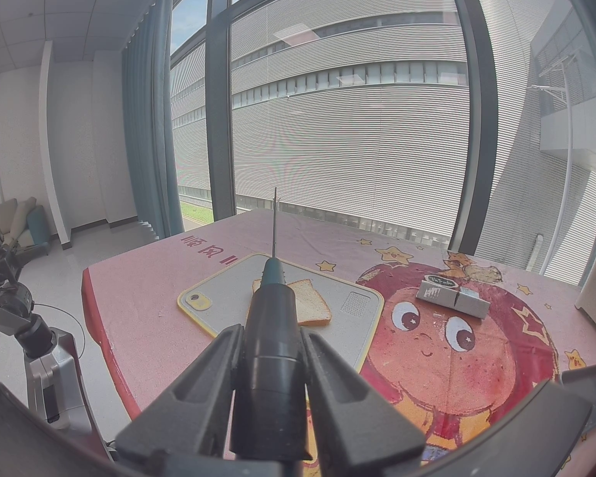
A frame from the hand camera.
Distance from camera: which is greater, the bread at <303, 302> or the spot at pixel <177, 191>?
the spot at pixel <177, 191>
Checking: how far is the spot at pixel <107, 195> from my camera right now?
approx. 2.06 m
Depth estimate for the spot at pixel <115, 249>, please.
approx. 1.73 m
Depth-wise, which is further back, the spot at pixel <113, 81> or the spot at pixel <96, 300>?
the spot at pixel <113, 81>
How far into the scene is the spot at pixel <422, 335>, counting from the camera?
approx. 0.23 m
